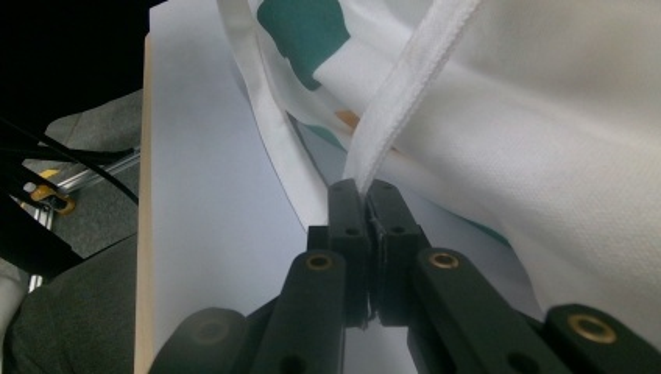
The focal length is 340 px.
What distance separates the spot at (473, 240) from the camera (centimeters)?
about 17.1 centimeters
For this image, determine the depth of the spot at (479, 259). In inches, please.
about 6.5 inches
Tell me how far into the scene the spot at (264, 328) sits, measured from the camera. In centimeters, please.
about 6.1 centimeters
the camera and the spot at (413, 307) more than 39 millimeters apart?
yes
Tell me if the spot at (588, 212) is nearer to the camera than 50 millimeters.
no
